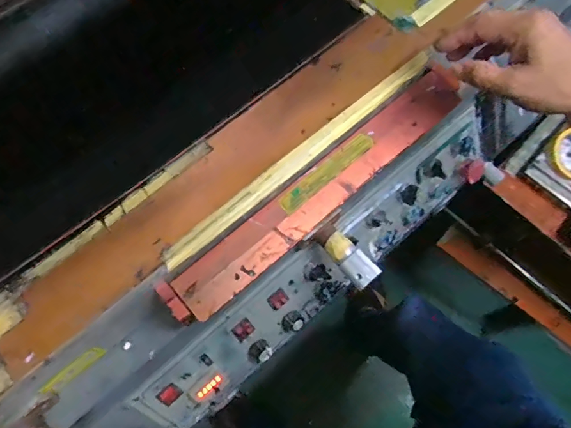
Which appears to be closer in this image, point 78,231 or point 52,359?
point 52,359

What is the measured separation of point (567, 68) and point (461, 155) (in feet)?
0.996

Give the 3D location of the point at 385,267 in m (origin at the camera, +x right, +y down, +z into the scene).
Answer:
(0.278, 0.149, 1.234)

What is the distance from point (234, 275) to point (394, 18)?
0.348 metres

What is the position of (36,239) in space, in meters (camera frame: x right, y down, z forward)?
(-0.372, 0.039, 0.646)

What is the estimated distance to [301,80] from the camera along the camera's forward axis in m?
0.474

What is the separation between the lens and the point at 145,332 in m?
0.470

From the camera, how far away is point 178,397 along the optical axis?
546 millimetres

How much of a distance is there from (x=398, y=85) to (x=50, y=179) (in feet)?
1.702

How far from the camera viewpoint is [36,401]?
1.340ft

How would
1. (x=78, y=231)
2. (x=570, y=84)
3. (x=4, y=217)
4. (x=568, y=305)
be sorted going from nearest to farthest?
1. (x=570, y=84)
2. (x=78, y=231)
3. (x=4, y=217)
4. (x=568, y=305)

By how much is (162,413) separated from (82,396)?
0.442 feet

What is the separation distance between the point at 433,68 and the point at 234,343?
1.355 feet

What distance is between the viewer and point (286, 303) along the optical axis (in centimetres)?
59.0

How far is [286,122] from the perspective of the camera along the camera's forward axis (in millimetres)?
462

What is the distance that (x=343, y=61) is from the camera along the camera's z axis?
0.482 metres

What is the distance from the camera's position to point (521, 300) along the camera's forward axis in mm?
1031

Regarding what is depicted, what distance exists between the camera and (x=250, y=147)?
45.5 cm

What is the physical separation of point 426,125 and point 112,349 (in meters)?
0.409

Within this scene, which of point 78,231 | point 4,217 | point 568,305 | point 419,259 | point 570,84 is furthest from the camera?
point 419,259

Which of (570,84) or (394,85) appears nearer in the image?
(570,84)

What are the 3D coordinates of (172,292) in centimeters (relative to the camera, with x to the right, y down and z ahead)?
(-10.9, 7.6, 41.9)

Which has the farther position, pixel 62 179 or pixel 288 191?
pixel 62 179
